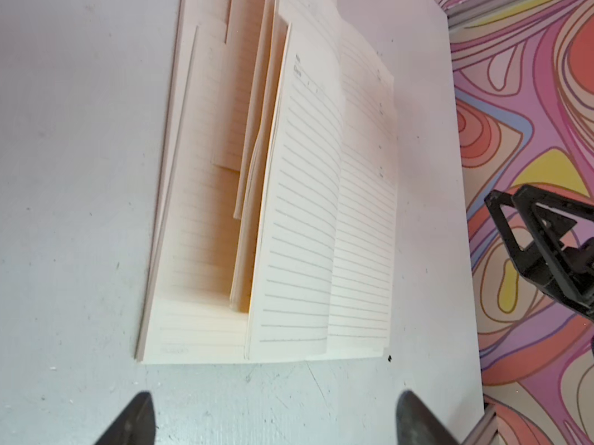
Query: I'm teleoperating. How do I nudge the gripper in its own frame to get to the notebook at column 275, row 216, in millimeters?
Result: Move the gripper 2 mm to the right, 29 mm down and 148 mm forward.
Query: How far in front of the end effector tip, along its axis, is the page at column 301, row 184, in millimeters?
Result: 180 mm or so.
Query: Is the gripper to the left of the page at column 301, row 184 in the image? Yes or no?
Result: Yes
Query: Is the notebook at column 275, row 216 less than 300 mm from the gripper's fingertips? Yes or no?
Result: Yes
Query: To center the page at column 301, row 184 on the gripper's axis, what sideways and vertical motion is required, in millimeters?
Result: To line the gripper up with the page at column 301, row 184 in its own frame, it should move 21 mm to the right and 22 mm down.
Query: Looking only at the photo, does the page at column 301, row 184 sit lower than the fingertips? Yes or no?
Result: No.
